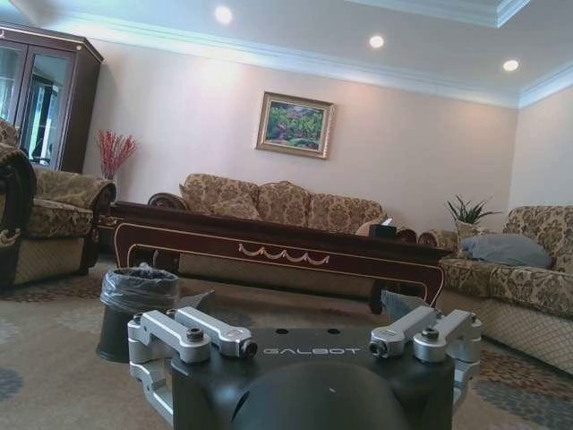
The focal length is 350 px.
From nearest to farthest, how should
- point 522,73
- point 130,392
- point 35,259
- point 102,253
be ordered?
1. point 130,392
2. point 35,259
3. point 102,253
4. point 522,73

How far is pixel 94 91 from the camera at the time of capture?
3.70 metres

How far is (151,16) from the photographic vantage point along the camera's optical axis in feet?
11.80

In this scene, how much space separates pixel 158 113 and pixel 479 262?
11.001 feet

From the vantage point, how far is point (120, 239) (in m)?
1.70

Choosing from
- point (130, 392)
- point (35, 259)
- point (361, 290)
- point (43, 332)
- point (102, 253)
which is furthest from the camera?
point (102, 253)

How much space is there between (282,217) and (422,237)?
1325 millimetres

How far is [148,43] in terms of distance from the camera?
379.9cm

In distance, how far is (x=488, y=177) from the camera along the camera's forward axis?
399.5cm

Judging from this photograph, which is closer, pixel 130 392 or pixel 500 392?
pixel 130 392

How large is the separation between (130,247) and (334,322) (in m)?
1.17

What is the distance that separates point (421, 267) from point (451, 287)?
71.8cm

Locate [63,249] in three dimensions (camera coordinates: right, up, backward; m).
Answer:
(-1.260, -0.185, -1.999)

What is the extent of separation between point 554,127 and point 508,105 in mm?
689

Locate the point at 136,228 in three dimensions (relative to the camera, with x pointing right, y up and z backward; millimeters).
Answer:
(-707, -56, -1697)

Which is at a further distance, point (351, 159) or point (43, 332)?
point (351, 159)

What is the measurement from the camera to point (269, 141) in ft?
12.65

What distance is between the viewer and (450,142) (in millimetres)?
3988

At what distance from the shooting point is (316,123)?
3892mm

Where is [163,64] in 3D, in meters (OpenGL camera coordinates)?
(-1.300, 1.666, -3.810)

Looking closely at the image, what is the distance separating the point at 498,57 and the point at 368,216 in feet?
6.76

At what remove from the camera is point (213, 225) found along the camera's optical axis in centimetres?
171.8

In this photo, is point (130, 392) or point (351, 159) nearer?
point (130, 392)
